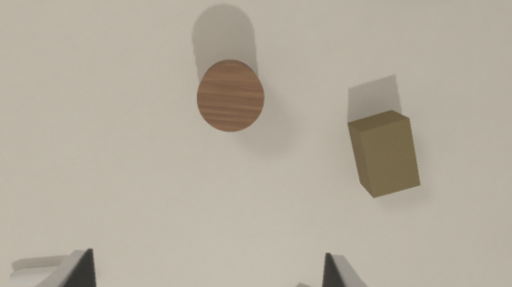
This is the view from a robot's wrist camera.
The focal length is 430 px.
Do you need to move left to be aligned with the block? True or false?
False.

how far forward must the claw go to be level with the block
0.109 m.

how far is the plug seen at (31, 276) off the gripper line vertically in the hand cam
0.076 m down.

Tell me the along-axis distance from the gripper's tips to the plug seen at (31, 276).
0.122 m.

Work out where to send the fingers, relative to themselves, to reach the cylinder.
0.006 m to the right / 0.037 m up / 0.099 m forward.

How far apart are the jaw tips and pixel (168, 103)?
0.138 m.

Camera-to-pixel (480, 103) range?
0.240 m.

